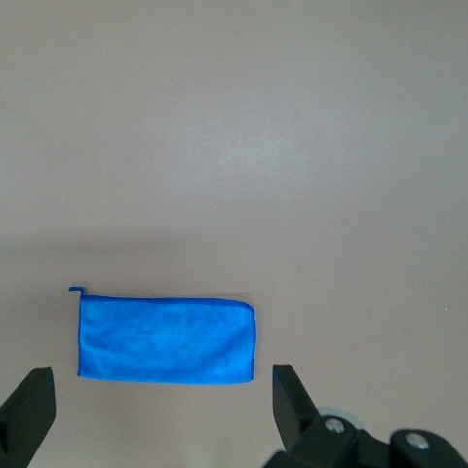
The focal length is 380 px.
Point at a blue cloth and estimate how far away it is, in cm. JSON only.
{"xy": [168, 340], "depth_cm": 64.2}
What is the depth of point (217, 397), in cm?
65.8
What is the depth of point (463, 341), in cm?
63.3
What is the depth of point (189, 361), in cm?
64.5
